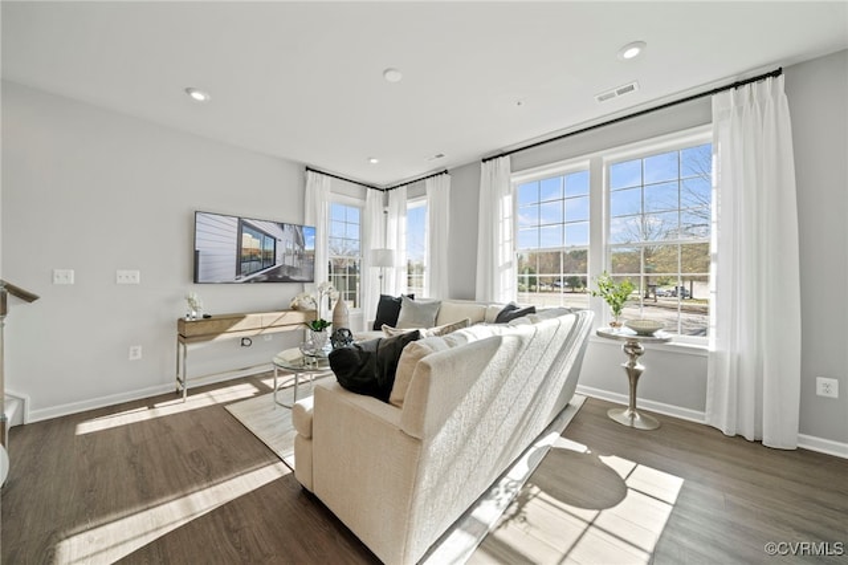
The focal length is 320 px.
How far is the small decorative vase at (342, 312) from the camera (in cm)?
361.7
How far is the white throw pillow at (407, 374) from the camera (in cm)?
130.2
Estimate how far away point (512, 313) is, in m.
2.963
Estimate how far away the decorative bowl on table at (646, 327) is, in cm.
251.7
